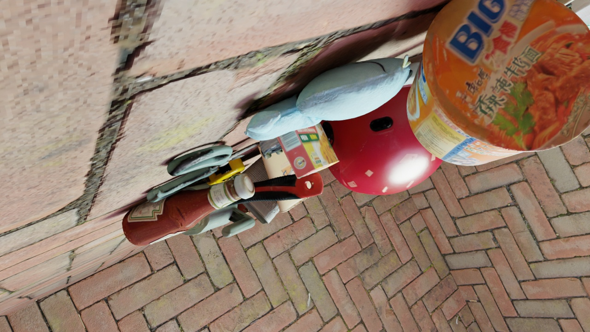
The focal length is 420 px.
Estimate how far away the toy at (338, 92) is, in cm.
39.4
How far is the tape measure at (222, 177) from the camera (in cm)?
65.0
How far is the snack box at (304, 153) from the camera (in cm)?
54.0
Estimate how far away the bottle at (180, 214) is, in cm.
60.9
